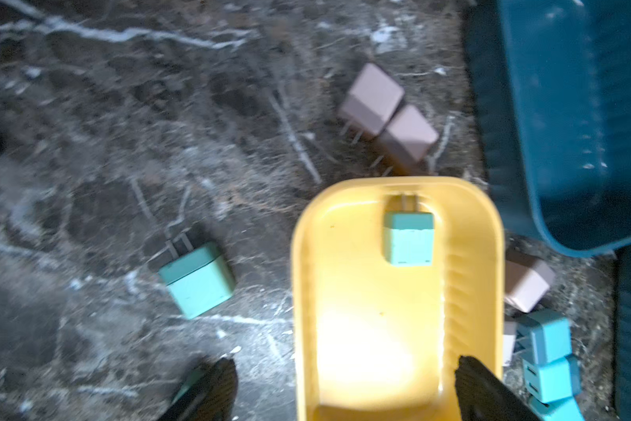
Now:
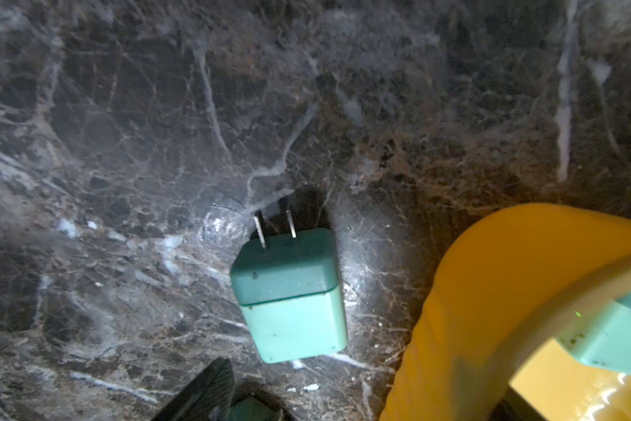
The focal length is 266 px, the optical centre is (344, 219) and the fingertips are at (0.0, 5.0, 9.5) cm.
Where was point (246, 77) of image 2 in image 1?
[155, 184]
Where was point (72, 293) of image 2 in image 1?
[79, 325]
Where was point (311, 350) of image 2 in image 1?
[212, 302]
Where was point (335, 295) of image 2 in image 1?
[212, 265]
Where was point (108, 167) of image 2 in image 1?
[95, 244]
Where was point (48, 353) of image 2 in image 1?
[64, 375]
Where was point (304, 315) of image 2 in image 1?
[201, 280]
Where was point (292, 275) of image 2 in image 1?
[186, 259]
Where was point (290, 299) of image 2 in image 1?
[191, 273]
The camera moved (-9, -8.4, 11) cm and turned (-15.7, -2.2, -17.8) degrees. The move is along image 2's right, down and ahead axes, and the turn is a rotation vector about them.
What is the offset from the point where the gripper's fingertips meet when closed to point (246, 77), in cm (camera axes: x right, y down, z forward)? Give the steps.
In image 1: (155, 184)
Lens distortion: small
With the camera's turn undone = (155, 184) rotated by (15.7, 2.2, 17.8) degrees = (183, 46)
Disparity in x = 183 - 246 = -63 px
Pixels from centre = 183 - 344 = -161 px
Depth = (focal length * move right - pixels from centre * move ahead) / disparity = (266 * (-9) - (-161) * 11) / (-63) = (-2394 - (-1771)) / (-63) = -623 / (-63) = 9.9 cm
Right of the camera ≈ -3.6 cm
Down from the camera ≈ -4.9 cm
Offset = (right, down, depth) - fingertips = (-3.6, -4.9, 9.9) - (0.0, 5.0, 9.5) = (-3.6, -9.9, 0.4) cm
Would closing now pinch that exact spot? no
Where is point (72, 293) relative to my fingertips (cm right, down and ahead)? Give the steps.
In image 1: (79, 325)
Lens distortion: small
With the camera's turn undone = (79, 325) rotated by (15.7, 2.2, 17.8) degrees = (98, 169)
Disparity in y = 169 - 293 = -124 px
Pixels from centre = 169 - 219 = -50 px
Depth = (focal length * move down - pixels from centre * move ahead) / disparity = (266 * (-8.4) - (-50) * 11) / (-124) = (-2234.4 - (-550)) / (-124) = -1684.4 / (-124) = 13.6 cm
Right of the camera ≈ -13.9 cm
Down from the camera ≈ 3.5 cm
Offset = (right, down, depth) - fingertips = (-13.9, 3.5, 13.6) - (0.0, 5.0, 9.5) = (-13.9, -1.5, 4.1) cm
Would closing now pinch that exact spot? no
